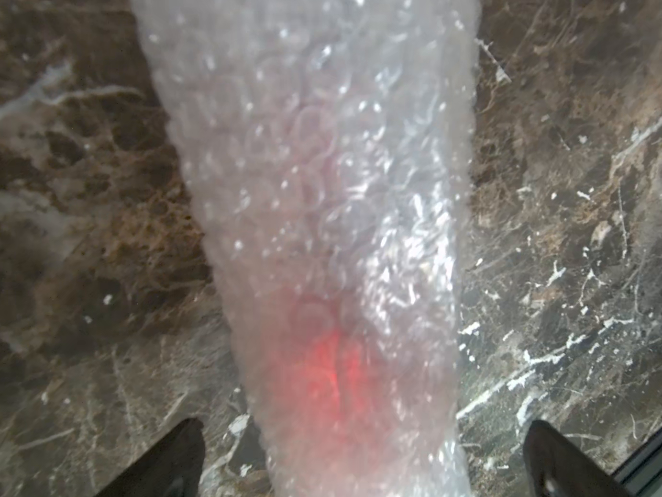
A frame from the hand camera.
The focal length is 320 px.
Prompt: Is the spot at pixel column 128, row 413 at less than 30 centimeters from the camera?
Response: Yes.

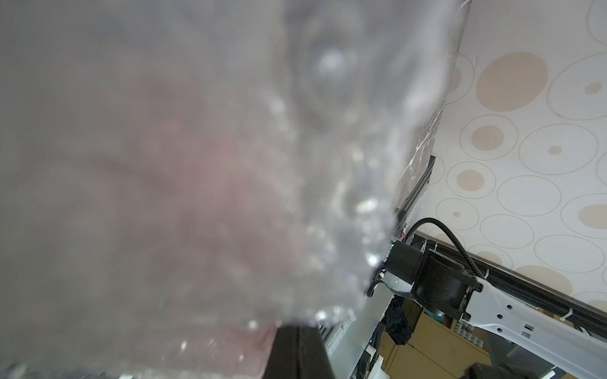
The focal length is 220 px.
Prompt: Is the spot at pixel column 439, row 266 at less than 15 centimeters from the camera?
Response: No.

